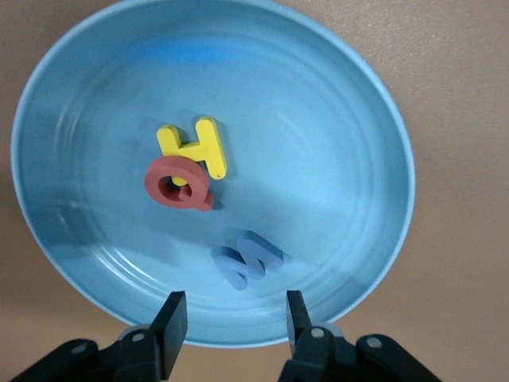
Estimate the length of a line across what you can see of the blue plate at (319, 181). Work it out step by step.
Physical size: about 18.8 cm
Opposite edges: (13, 173), (413, 173)
Size in the image = 413 - 13 = 400 px
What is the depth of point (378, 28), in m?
0.136
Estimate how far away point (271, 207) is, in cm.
17.5
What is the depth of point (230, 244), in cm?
18.7
